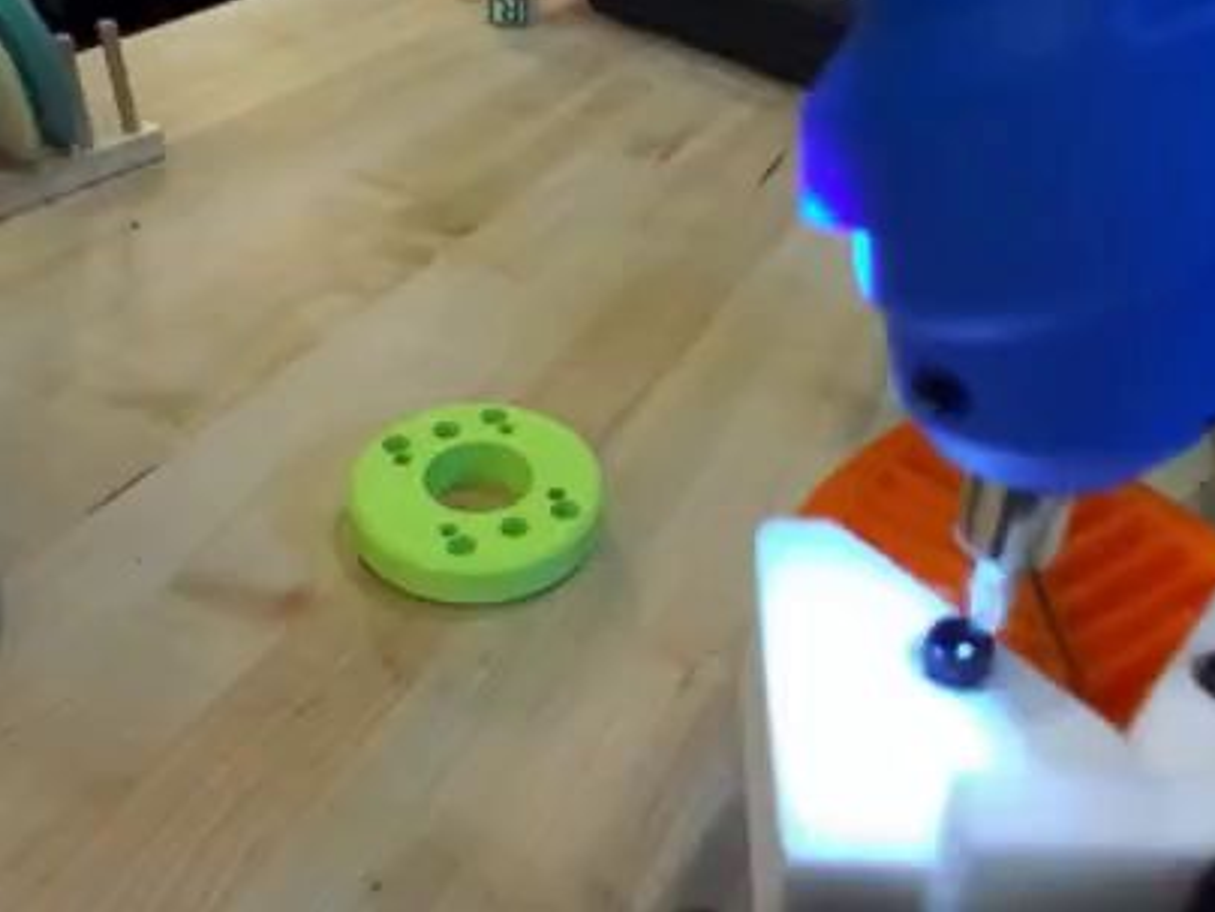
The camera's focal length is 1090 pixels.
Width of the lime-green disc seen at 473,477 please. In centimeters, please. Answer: I'd put it at 8.4 centimeters.
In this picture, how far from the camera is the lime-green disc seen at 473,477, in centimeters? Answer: Roughly 40.6 centimeters from the viewpoint.
